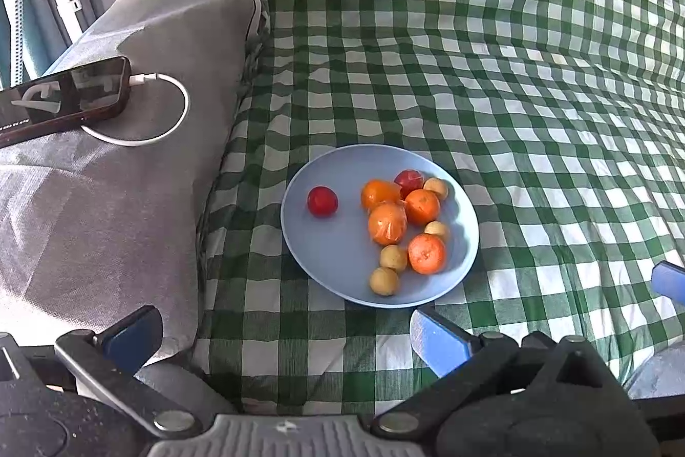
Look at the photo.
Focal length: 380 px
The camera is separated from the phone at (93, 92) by 10.0 in.
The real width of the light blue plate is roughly 7.4 in.
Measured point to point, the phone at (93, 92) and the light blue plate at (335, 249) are 9.8 in apart.
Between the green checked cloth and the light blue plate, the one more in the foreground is the light blue plate.
